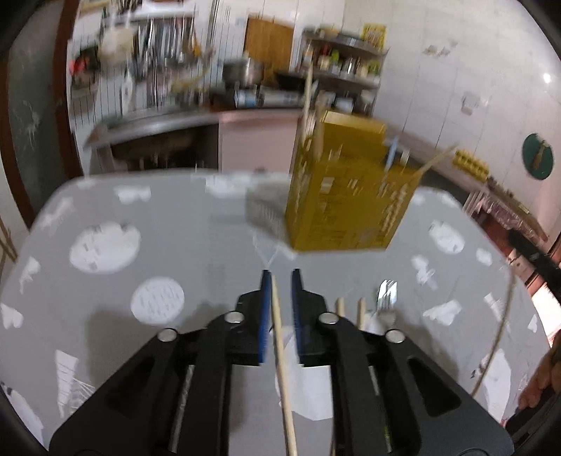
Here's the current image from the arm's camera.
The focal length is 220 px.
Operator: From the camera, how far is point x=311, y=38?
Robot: ~52.0 inches
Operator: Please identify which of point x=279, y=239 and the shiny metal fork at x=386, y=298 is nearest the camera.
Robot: the shiny metal fork at x=386, y=298
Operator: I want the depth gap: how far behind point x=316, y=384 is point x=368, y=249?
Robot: ~5.8 inches
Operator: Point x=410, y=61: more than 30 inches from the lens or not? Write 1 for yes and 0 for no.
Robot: 1
